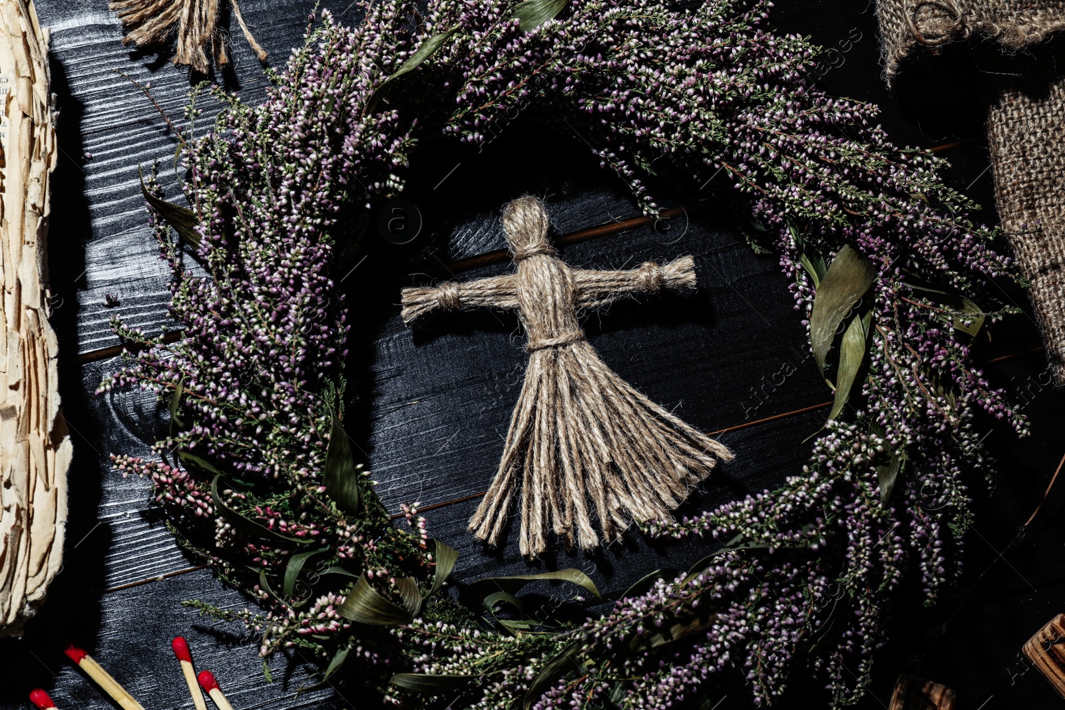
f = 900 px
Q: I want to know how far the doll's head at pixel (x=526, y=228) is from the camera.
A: approx. 24.8 centimeters
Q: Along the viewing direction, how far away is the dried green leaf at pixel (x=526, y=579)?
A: approx. 23.3 centimeters
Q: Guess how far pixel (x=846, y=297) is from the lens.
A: approx. 23.8 centimeters
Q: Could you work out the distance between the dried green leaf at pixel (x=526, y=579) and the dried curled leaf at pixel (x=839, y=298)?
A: approx. 11.0 centimeters
